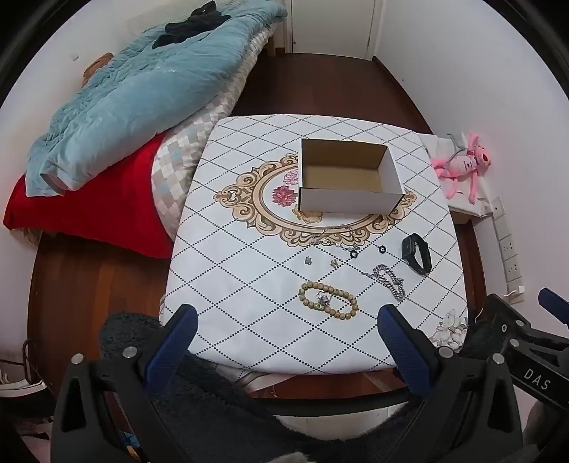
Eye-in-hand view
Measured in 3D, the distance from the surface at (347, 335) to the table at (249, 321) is 15.1 centimetres.
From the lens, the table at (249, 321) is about 31.4 centimetres away.
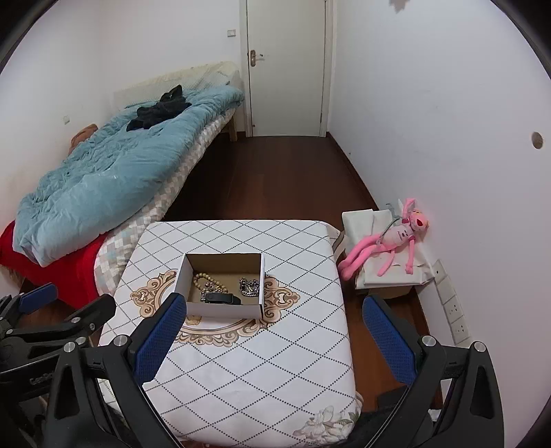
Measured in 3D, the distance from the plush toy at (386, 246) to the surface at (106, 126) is 233.9 centimetres.
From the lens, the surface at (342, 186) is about 154.1 centimetres away.
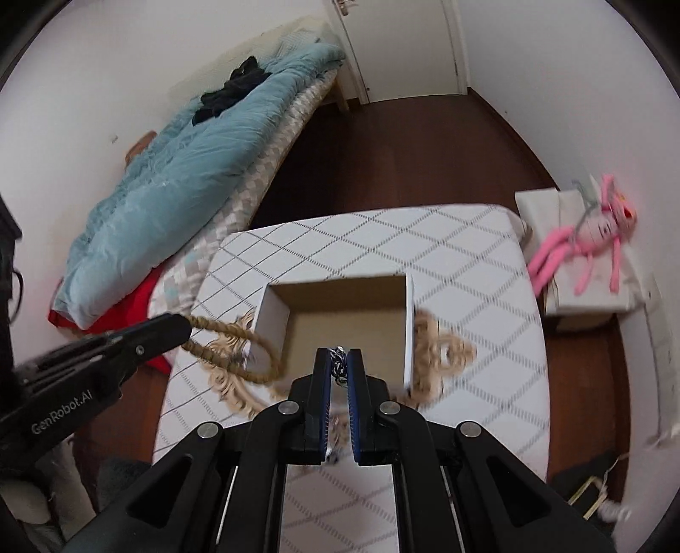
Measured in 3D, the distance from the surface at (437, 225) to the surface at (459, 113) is 165.4 centimetres.
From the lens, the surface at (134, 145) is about 133.2 centimetres away.
